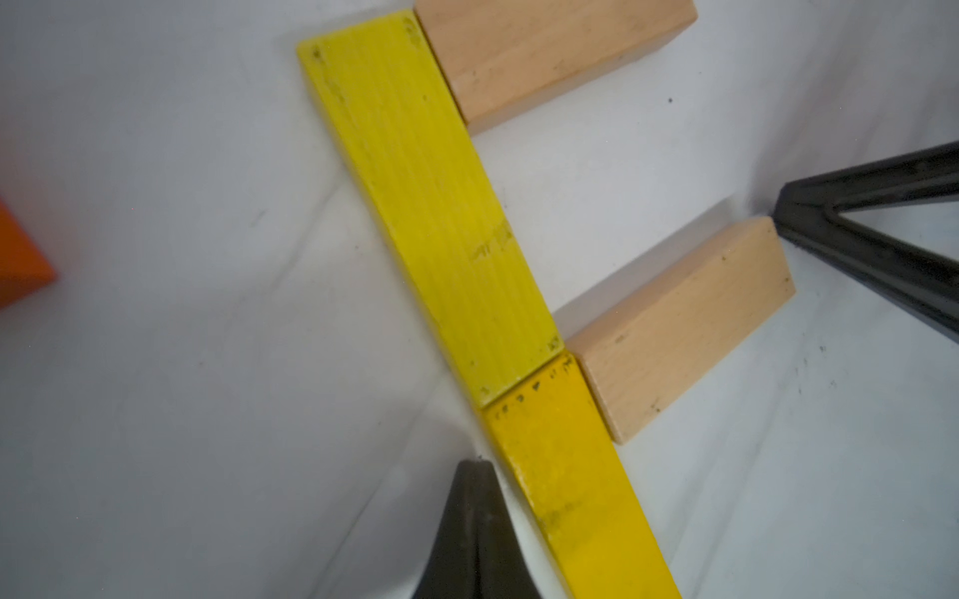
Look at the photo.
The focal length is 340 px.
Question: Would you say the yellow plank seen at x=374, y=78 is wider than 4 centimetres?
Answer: No.

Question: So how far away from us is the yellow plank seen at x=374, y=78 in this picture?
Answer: Roughly 0.074 metres.

